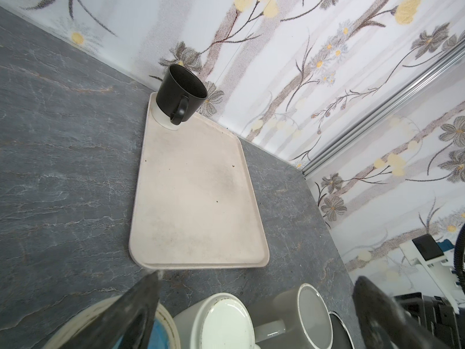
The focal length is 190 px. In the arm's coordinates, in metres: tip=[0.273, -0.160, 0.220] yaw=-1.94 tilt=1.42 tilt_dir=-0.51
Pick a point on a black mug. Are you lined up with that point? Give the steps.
Black mug: at (182, 91)
Where the gripper would land, going straight down: (161, 333)
Gap right in the image ≈ -0.084 m (measured in the arm's xy plane; from this camera angle, the point appears right of the landing spot)
Gap up in the image ≈ 0.334 m
Image right, in the arm's axes = (cos(yaw), sin(yaw)) = (cos(-1.94), sin(-1.94)) = (-0.361, -0.933)
Image up, in the arm's axes = (-sin(yaw), cos(yaw)) = (0.933, -0.361)
Move = gap right × image right + gap up × image up = -0.084 × (-0.361, -0.933) + 0.334 × (0.933, -0.361) = (0.342, -0.042) m
Target = tip + move = (0.273, -0.160) + (0.342, -0.042) = (0.615, -0.202) m
Length of the move = √(0.342² + (-0.042)²) = 0.345 m
Lined up (within 0.02 m)? 0.345 ≥ 0.02, so no
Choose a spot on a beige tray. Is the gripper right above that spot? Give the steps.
Beige tray: at (196, 221)
Where the gripper would land, going straight down: (161, 333)
Gap right in the image ≈ 0.049 m
Gap up in the image ≈ 0.181 m
Image right, in the arm's axes = (cos(yaw), sin(yaw)) = (cos(-1.94), sin(-1.94)) = (-0.361, -0.933)
Image up, in the arm's axes = (-sin(yaw), cos(yaw)) = (0.933, -0.361)
Move = gap right × image right + gap up × image up = 0.049 × (-0.361, -0.933) + 0.181 × (0.933, -0.361) = (0.151, -0.111) m
Target = tip + move = (0.273, -0.160) + (0.151, -0.111) = (0.424, -0.271) m
Length of the move = √(0.151² + (-0.111)²) = 0.187 m
Lined up (within 0.02 m)? 0.187 ≥ 0.02, so no
